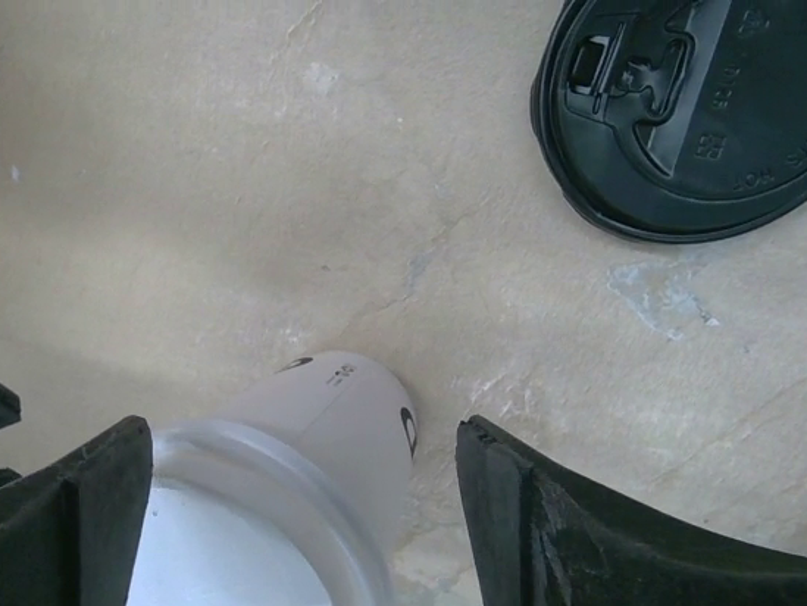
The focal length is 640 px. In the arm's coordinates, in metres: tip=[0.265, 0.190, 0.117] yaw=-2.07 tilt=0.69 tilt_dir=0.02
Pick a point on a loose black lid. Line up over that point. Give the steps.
Loose black lid: at (719, 111)
Spot straight below the gripper: (413, 321)
Error right in the picture ≈ 0.086 m
Error up in the picture ≈ 0.073 m
Picture right, in the arm's axes = (cos(yaw), sin(yaw)) = (cos(-2.07), sin(-2.07)) = (-0.479, -0.878)
Picture up, in the arm's axes = (-sin(yaw), cos(yaw)) = (0.878, -0.479)
Move = error right * picture right + error up * picture up = 0.086 * (-0.479, -0.878) + 0.073 * (0.878, -0.479) = (0.023, -0.110) m
New position = tip + move = (0.265, 0.190) + (0.023, -0.110) = (0.288, 0.080) m
Length of the move = sqrt(0.023^2 + (-0.110)^2) = 0.112 m
Lined up to begin with (within 0.02 m)? 0.112 >= 0.02, so no
